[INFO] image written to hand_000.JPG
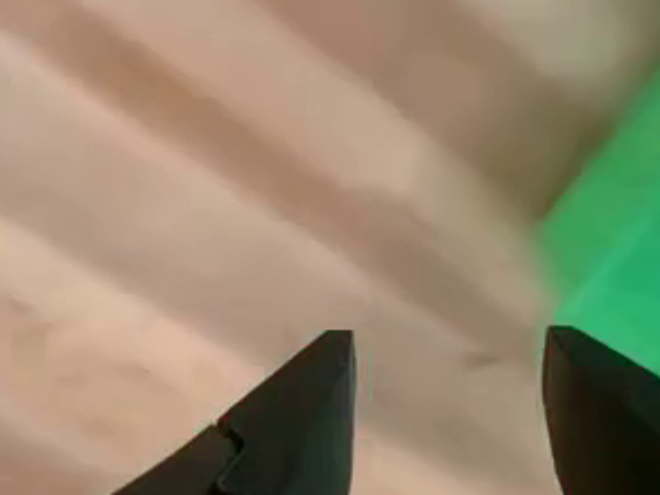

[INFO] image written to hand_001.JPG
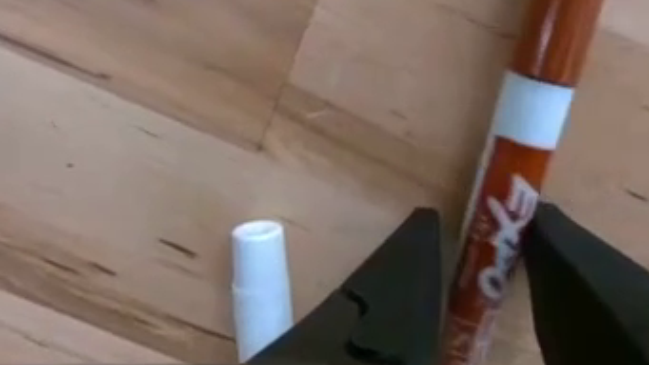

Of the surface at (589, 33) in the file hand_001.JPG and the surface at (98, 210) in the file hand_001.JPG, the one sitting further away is the surface at (98, 210) in the file hand_001.JPG.
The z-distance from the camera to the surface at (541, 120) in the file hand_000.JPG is 22 centimetres.
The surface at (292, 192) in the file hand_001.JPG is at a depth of 9 centimetres.
